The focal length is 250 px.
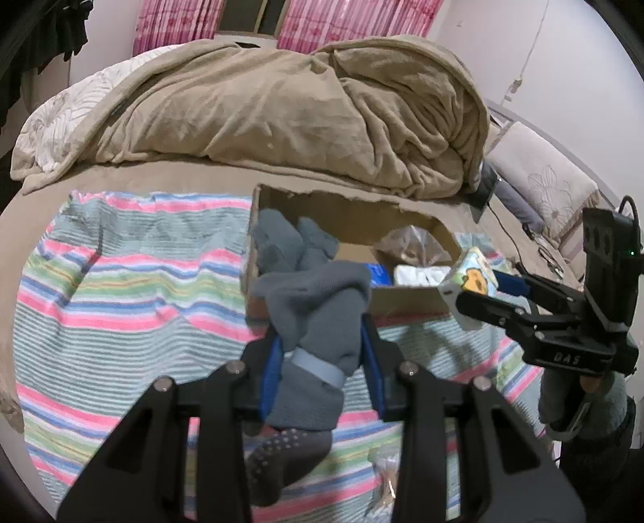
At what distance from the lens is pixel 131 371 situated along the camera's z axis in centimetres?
15.2

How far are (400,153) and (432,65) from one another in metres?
0.234

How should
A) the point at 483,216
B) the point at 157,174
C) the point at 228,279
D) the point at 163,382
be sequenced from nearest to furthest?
the point at 163,382 → the point at 228,279 → the point at 157,174 → the point at 483,216

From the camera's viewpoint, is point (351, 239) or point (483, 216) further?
point (483, 216)

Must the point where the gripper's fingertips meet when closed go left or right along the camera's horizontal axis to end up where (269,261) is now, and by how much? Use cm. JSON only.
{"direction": "left", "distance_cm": 3.9}

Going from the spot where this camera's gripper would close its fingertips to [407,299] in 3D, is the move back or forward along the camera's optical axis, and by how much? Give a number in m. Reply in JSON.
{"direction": "forward", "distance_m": 0.100}

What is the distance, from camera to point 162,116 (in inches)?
12.51

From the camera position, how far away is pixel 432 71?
374 millimetres

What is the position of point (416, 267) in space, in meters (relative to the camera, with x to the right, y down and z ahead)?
(0.116, 0.009, 0.283)

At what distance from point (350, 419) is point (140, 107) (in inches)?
22.92

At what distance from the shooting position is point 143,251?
9.21 inches

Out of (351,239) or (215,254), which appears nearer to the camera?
(215,254)

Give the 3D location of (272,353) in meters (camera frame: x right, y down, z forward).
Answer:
(-0.018, 0.035, 0.086)

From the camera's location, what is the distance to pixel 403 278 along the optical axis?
0.272m

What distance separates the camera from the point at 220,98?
348 millimetres

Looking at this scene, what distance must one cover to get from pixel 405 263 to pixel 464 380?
6.73 inches

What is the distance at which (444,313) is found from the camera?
0.961 ft

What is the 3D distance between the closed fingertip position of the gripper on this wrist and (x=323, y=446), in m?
0.065

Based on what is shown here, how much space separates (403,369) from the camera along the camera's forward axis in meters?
0.073

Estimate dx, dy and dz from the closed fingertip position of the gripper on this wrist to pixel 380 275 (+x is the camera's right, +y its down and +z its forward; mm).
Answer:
(69, -17, 144)

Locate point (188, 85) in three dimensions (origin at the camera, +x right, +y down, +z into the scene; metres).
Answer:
(-0.256, -0.341, 0.341)

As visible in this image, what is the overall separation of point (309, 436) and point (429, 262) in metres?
0.258

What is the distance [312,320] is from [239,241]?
0.626ft

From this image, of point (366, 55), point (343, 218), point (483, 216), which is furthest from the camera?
point (483, 216)

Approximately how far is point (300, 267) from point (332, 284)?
0.370 ft

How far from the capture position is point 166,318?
0.578ft

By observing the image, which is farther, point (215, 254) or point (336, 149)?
point (336, 149)
